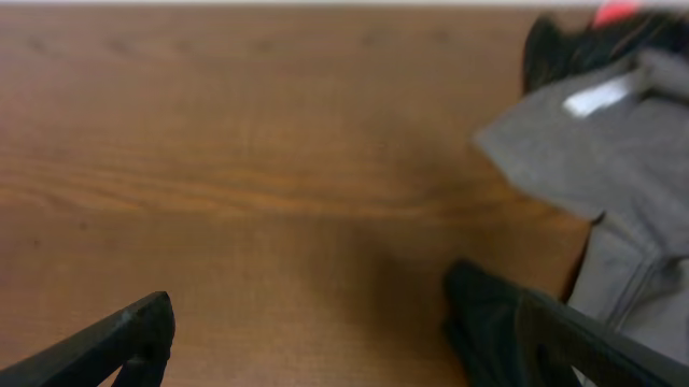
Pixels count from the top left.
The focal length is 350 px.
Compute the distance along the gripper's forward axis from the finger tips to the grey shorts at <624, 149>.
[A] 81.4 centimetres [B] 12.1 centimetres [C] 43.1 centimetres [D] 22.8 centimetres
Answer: [D] 22.8 centimetres
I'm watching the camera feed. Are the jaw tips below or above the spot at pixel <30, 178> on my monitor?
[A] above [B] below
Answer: [B] below
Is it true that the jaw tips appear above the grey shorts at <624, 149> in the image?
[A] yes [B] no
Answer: [B] no
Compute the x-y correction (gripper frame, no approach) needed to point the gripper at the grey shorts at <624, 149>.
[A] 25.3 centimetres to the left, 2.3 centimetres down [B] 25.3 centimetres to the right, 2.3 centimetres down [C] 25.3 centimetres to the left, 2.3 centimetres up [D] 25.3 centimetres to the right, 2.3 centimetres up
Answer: [B] 25.3 centimetres to the right, 2.3 centimetres down
